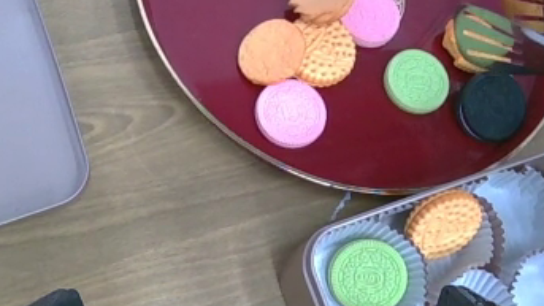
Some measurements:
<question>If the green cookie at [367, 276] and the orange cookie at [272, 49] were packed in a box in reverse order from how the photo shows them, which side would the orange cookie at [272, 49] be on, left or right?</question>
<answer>right</answer>
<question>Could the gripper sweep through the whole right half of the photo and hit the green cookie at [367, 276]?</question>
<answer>yes</answer>
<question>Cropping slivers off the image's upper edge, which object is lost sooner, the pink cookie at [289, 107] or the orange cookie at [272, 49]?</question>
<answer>the orange cookie</answer>
